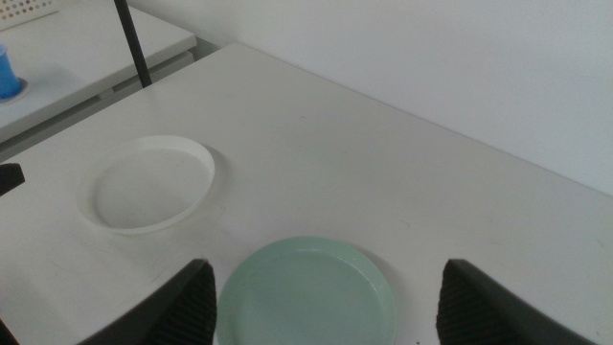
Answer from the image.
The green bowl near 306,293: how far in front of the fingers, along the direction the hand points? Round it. 12in.
